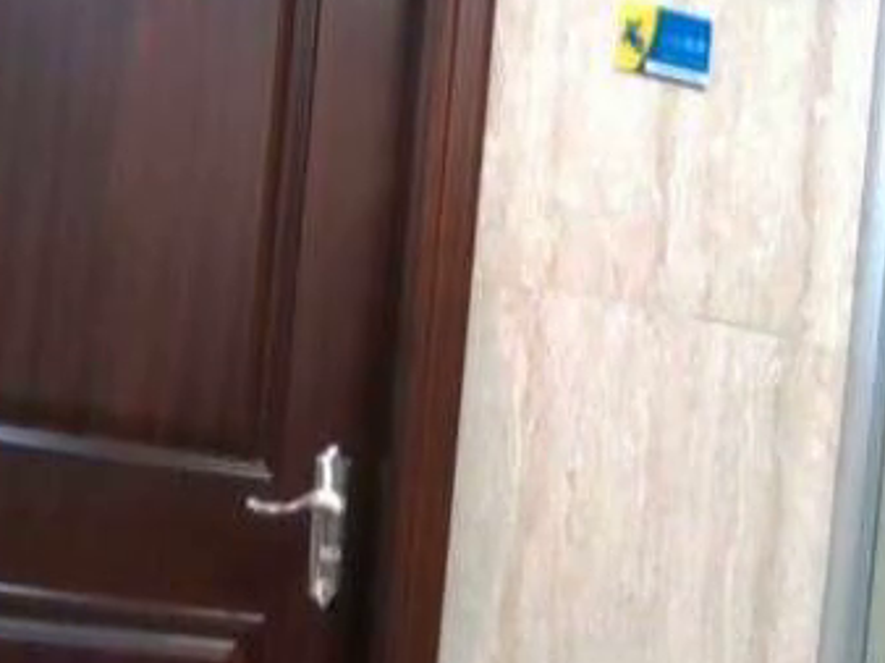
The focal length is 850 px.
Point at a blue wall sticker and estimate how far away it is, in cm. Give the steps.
Position in the image: (666, 40)
Edges: (615, 32), (710, 53)
Size in pixels = sqrt((710 - 615)**2 + (53 - 32)**2) = 97 px
True size ~ 12.2 cm
Distance = focal length * true size / size in pixels = 850 * 12.2 / 97 = 106.9 cm
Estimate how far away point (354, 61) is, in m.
1.034
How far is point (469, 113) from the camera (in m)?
0.945
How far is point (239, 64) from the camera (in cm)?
101.0
